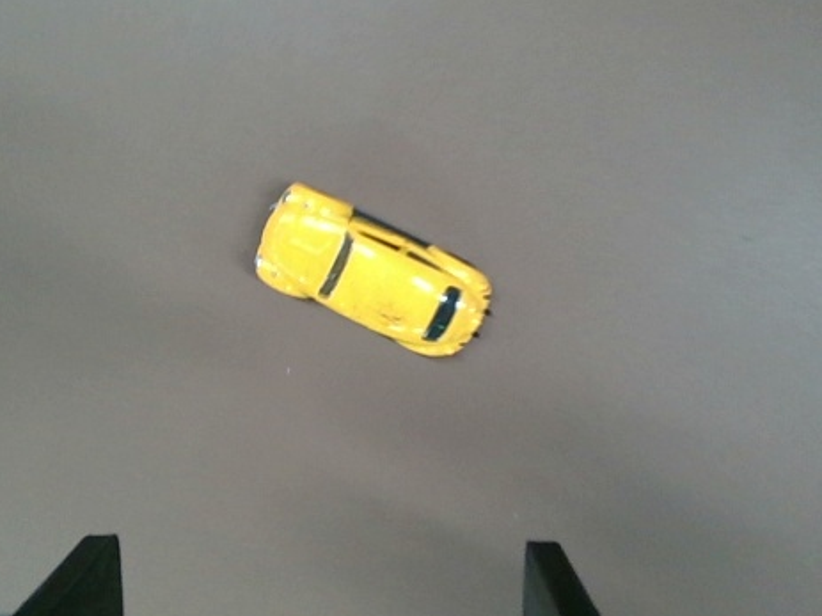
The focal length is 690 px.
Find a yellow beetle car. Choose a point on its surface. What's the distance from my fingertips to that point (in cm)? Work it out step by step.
Where the fingertips would meet: at (328, 554), depth: about 16.4 cm
Yellow beetle car: at (327, 252), depth: about 29.1 cm
Ahead = object depth - fingertip depth = 29.1 - 16.4 = 12.7 cm
Right of the fingertips: about -0.9 cm
Down from the fingertips: about -8.2 cm
Distance = sqrt(ahead^2 + right^2 + down^2) = sqrt(12.7^2 + (-0.9)^2 + (-8.2)^2) = 15.1 cm
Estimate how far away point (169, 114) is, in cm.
31.2
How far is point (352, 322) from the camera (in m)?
0.326
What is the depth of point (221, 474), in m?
0.344
